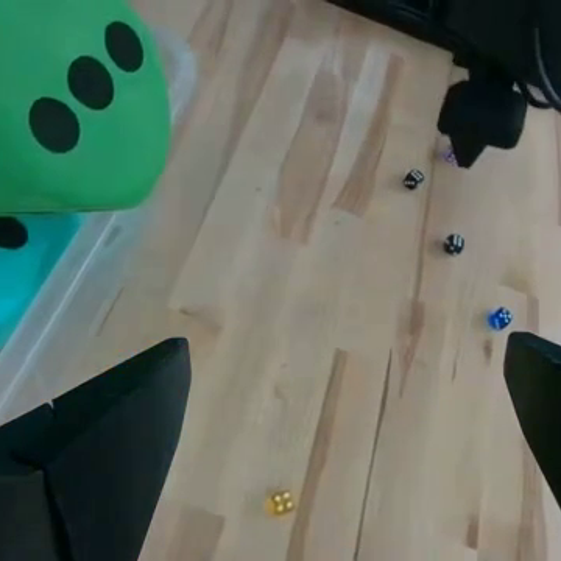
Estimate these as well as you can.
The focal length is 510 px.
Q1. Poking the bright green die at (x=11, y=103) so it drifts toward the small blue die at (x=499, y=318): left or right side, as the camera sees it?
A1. left

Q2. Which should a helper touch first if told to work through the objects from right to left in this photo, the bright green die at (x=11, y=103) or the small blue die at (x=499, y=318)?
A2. the small blue die

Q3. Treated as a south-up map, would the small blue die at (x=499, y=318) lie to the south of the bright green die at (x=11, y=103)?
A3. no

